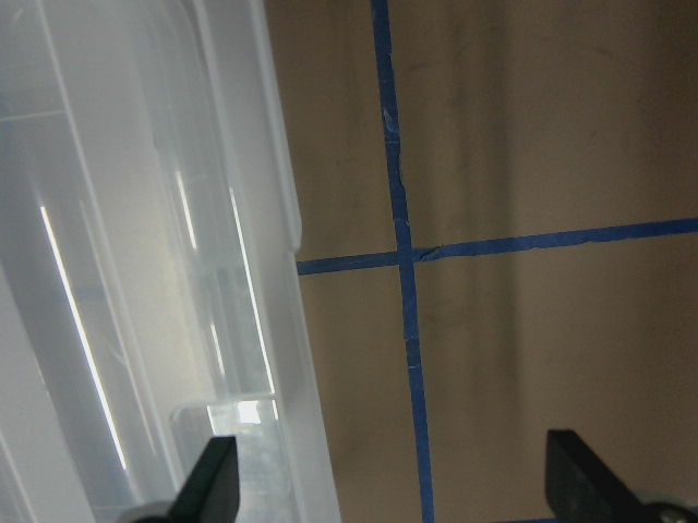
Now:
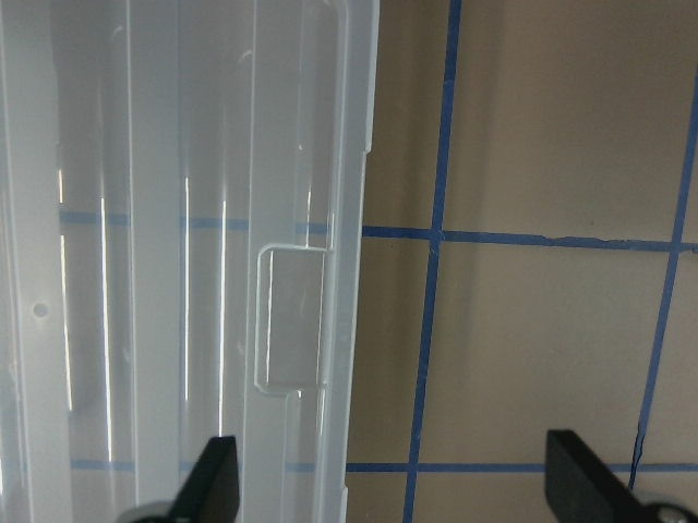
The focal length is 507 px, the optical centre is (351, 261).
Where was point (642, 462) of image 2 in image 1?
out of view
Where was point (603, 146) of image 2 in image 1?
out of view
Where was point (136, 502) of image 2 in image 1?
out of view
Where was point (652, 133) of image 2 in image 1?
out of view
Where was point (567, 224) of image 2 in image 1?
out of view
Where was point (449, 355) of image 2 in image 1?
out of view
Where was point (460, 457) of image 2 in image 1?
out of view
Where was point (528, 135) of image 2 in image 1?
out of view
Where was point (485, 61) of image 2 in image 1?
out of view
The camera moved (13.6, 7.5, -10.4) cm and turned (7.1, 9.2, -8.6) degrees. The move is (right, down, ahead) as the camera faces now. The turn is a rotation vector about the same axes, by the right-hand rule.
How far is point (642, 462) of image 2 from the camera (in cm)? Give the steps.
In image 1: out of view, so can't triangulate
Depth ≈ 53.9 cm
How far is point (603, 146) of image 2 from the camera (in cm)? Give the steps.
In image 1: out of view, so can't triangulate
Depth ≈ 46.5 cm
